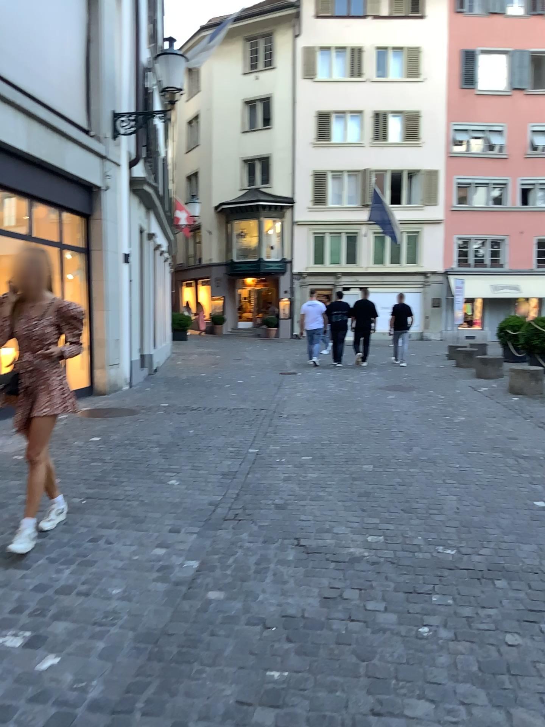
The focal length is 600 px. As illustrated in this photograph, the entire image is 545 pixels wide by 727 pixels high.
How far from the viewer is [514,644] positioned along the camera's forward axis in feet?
7.73

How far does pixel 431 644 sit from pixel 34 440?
7.69 ft

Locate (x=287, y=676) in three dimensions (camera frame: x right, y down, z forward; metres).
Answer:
(0.06, 1.16, 2.19)

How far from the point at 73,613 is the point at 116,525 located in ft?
3.44

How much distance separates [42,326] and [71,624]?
5.45ft

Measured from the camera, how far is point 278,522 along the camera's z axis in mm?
3758

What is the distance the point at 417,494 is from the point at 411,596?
153 centimetres

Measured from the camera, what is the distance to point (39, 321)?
346 cm

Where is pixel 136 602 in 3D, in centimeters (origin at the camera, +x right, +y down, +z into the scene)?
(-62, 113, 276)

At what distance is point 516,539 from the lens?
3.42 metres

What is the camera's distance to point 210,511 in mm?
3973

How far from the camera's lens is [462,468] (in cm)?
481

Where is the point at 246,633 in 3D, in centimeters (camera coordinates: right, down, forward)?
(-10, 115, 249)

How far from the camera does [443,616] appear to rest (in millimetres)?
2580

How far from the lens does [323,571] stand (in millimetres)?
3062

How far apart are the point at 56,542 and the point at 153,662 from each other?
1.36 m

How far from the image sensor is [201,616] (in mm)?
2633
